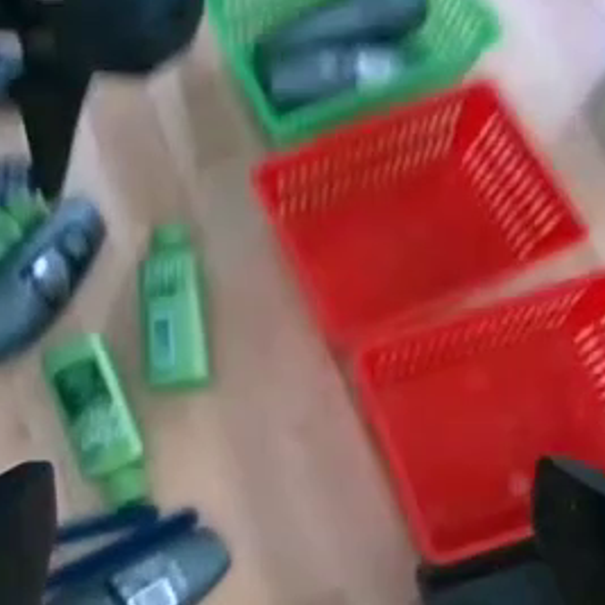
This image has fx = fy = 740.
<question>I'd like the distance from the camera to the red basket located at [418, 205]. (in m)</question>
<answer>0.454 metres</answer>
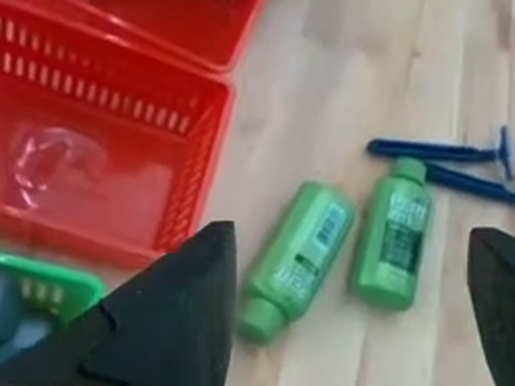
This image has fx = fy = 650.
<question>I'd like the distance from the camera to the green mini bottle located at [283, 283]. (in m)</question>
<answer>0.344 metres</answer>
